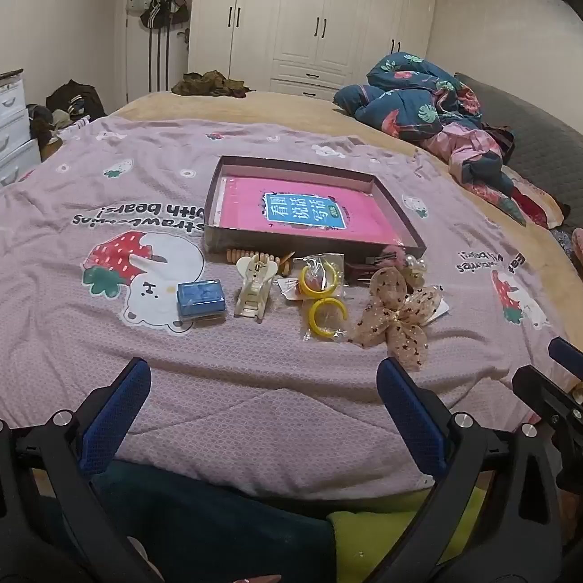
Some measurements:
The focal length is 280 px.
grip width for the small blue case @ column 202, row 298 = 4.5cm
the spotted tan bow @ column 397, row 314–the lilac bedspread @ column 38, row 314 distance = 39.1cm
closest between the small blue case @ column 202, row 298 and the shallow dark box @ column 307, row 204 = the small blue case
